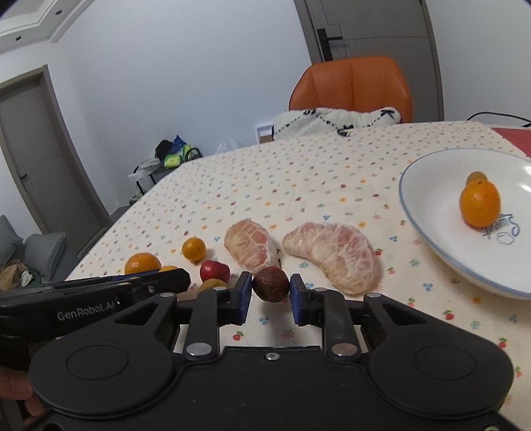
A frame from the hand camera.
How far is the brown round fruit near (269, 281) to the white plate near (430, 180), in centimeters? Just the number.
18
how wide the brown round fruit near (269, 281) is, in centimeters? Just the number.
2
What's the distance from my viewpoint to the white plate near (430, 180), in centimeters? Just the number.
20
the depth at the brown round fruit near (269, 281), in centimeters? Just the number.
13
